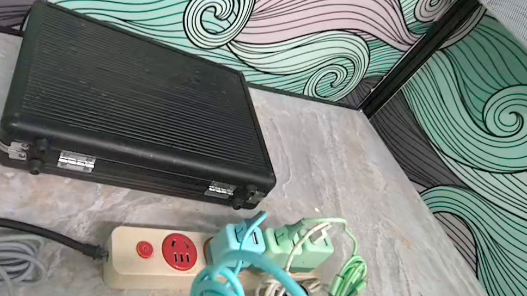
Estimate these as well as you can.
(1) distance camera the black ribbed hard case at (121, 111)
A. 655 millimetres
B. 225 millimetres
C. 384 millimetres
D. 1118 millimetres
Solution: C
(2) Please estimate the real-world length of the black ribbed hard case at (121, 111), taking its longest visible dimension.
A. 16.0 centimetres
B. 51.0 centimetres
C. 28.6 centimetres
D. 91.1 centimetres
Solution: C
